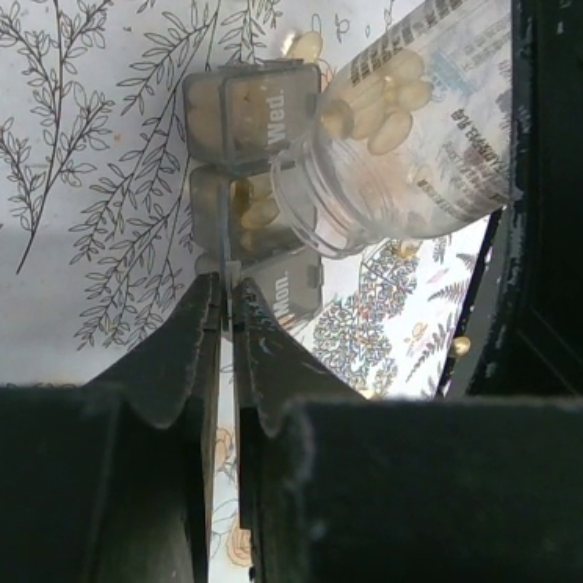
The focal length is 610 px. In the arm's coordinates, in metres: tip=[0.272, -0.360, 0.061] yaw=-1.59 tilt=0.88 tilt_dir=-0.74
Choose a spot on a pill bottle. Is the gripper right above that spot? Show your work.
Pill bottle: at (398, 155)
Going straight down, the gripper lands at: (128, 245)
Gap right in the picture ≈ 0.027 m
Gap up in the picture ≈ 0.035 m
Picture right, in the arm's axes = (cos(yaw), sin(yaw)) = (cos(-1.59), sin(-1.59)) = (-0.019, -1.000)
Picture up, in the arm's axes = (-sin(yaw), cos(yaw)) = (1.000, -0.019)
Move = gap right × picture right + gap up × picture up = 0.027 × (-0.019, -1.000) + 0.035 × (1.000, -0.019) = (0.034, -0.028) m
New position = tip + move = (0.272, -0.360) + (0.034, -0.028) = (0.306, -0.388) m
Length of the move = √(0.034² + (-0.028)²) = 0.044 m
Lined up (within 0.02 m)? 0.044 ≥ 0.02, so no
